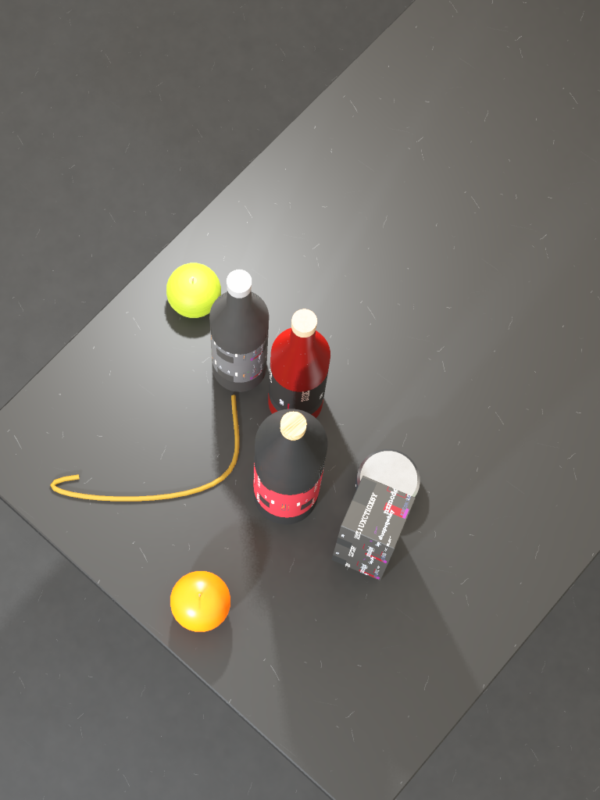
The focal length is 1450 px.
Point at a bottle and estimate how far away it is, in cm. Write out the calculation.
Pixel: (239, 335)
Opposite edges: (210, 330), (268, 330)
Apparent size = 268 - 210 = 58 px
Actual size ≈ 7.3 cm
Depth = focal length * actual size / apparent size = 1450 * 7.3 / 58 = 182.5 cm
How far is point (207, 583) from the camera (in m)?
1.863
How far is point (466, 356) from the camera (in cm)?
204.8
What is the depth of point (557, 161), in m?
2.152
